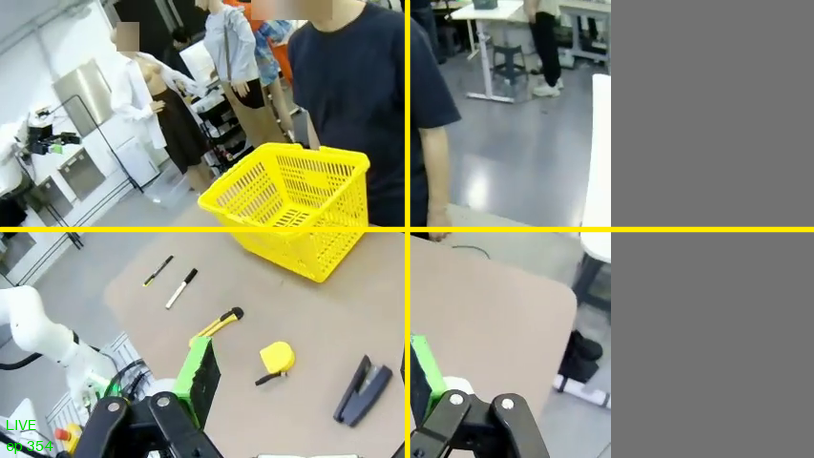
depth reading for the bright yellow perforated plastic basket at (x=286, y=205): 96.7 cm
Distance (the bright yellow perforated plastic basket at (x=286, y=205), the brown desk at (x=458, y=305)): 55.2 cm
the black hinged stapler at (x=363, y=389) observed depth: 51.2 cm
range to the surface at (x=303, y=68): 81.7 cm
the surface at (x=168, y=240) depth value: 109.5 cm
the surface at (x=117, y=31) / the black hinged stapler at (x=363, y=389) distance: 266.6 cm
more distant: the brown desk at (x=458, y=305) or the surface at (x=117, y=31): The surface at (x=117, y=31)
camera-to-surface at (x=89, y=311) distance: 256.3 cm
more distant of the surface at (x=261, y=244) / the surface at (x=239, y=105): The surface at (x=239, y=105)
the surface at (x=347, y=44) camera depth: 68.7 cm
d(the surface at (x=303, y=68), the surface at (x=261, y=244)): 46.5 cm
